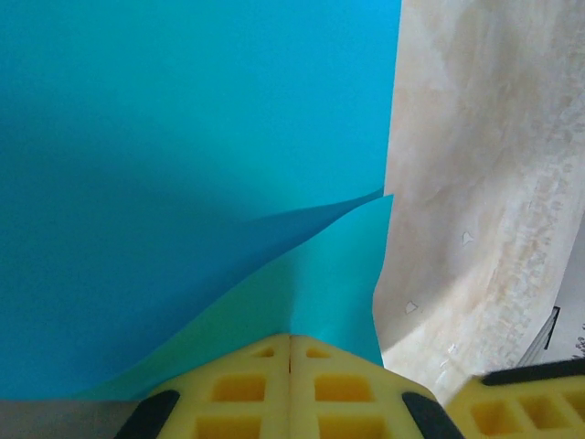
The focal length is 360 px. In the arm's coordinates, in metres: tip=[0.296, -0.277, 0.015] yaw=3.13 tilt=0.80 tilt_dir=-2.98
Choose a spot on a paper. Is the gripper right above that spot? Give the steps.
Paper: pixel (184, 139)
Where the gripper would land: (285, 351)
Offset right in the picture ≈ -0.025 m
Offset up in the picture ≈ 0.057 m
Picture right, in the arm's axes = (cos(yaw), sin(yaw)) = (cos(3.13), sin(3.13)) = (-1.000, 0.012)
Picture up, in the arm's axes = (-sin(yaw), cos(yaw)) = (-0.012, -1.000)
Move = offset right * picture right + offset up * picture up = -0.025 * (-1.000, 0.012) + 0.057 * (-0.012, -1.000) = (0.024, -0.057) m
Target = tip + move = (0.296, -0.277) + (0.024, -0.057) = (0.320, -0.334) m
Length of the move = sqrt(0.024^2 + (-0.057)^2) = 0.062 m
Lined up (within 0.02 m)? 0.062 >= 0.02, so no
